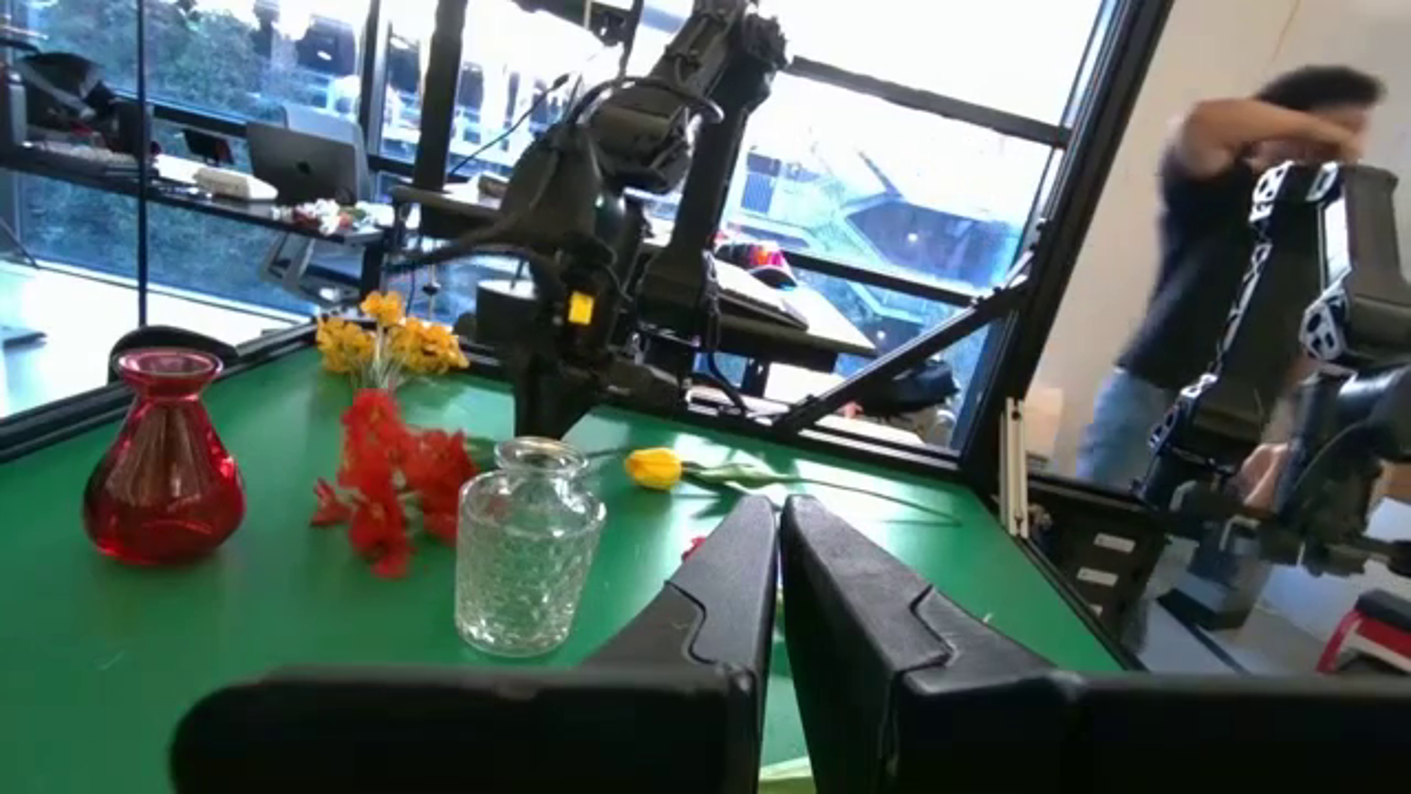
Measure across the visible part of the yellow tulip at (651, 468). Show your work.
True size ~ 4.6 cm
Edges: (627, 468), (682, 468)
Apparent size = 682 - 627 = 55 px
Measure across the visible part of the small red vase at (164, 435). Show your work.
True size ~ 10.9 cm
Edges: (164, 349), (164, 563)
Apparent size = 563 - 349 = 214 px
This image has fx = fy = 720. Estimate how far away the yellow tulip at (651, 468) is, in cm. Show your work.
Depth = focal length * true size / apparent size = 720 * 4.6 / 55 = 60.2 cm
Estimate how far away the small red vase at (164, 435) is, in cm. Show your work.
Depth = focal length * true size / apparent size = 720 * 10.9 / 214 = 36.7 cm
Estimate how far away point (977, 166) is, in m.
3.28
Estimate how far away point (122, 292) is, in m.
3.16
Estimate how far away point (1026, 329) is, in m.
0.77
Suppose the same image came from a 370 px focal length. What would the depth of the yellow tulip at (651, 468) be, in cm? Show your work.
Depth = focal length * true size / apparent size = 370 * 4.6 / 55 = 30.9 cm
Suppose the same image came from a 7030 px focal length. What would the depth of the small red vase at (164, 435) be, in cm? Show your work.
Depth = focal length * true size / apparent size = 7030 * 10.9 / 214 = 358.1 cm
